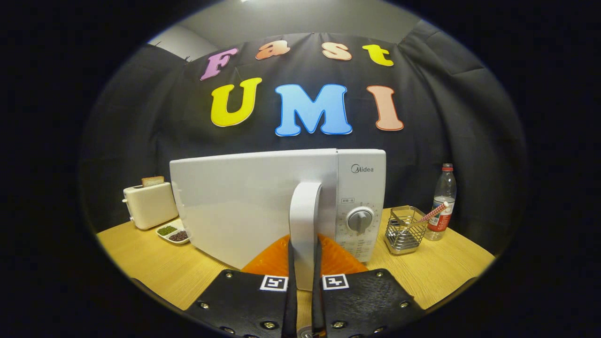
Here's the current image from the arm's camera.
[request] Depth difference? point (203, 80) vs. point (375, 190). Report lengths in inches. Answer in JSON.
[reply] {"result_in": 18}
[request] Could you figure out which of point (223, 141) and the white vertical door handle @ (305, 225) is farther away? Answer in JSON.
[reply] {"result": "point (223, 141)"}
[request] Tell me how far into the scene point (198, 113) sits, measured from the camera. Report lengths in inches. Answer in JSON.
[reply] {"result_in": 26}
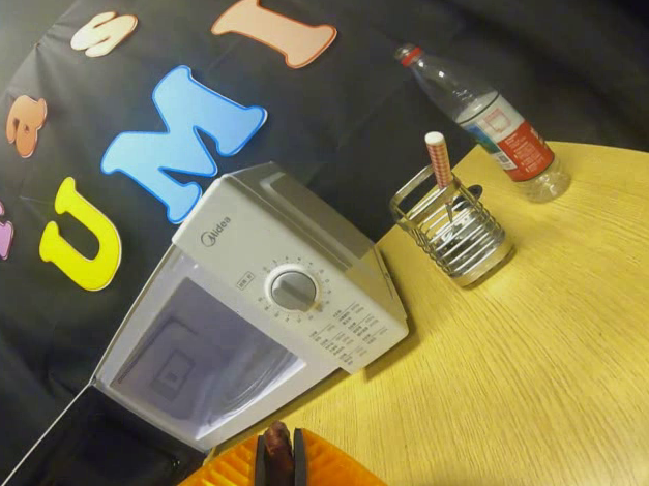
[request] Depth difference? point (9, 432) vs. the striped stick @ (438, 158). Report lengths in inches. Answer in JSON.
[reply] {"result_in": 12}
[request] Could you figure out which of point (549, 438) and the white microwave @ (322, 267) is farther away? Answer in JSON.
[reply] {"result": "white microwave @ (322, 267)"}
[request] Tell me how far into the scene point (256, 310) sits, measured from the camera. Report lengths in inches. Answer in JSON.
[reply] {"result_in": 12}
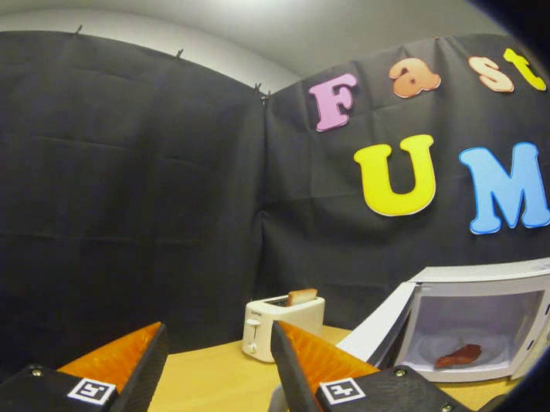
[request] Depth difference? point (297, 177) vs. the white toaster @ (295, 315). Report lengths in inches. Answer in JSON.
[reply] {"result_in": 23}
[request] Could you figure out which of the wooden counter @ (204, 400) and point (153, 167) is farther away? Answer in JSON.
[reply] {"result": "point (153, 167)"}
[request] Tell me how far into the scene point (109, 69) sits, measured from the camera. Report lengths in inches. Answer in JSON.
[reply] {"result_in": 30}
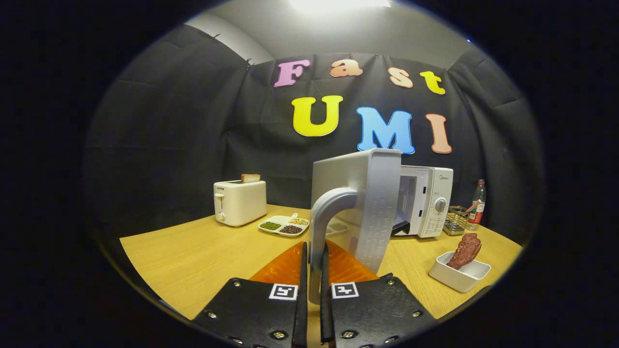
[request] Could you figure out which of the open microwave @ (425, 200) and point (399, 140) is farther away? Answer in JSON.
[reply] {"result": "point (399, 140)"}
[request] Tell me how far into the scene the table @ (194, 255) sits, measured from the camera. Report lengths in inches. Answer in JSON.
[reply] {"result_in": 10}
